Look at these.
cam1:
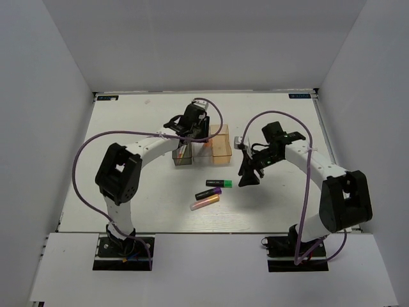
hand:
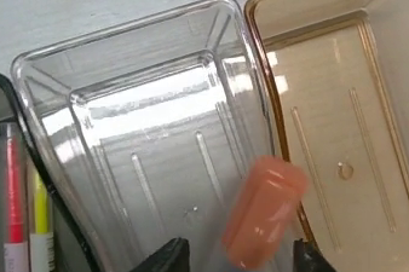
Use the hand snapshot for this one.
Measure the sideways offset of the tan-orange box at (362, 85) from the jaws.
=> To be in line with the tan-orange box at (362, 85), the fingertips should slide 5.9 centimetres right.
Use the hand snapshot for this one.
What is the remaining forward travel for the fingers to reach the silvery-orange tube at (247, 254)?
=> The forward distance from the fingertips along the gripper's pointing direction to the silvery-orange tube at (247, 254) is 1.9 centimetres.
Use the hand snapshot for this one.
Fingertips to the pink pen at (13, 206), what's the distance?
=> Measured from the fingertips, the pink pen at (13, 206) is 12.3 centimetres away.
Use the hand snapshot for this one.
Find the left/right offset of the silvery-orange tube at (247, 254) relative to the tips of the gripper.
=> The left-right offset of the silvery-orange tube at (247, 254) with respect to the end effector is 0.2 centimetres right.
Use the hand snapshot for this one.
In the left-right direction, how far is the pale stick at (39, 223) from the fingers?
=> To be in line with the pale stick at (39, 223), the fingertips should slide 9.3 centimetres left.
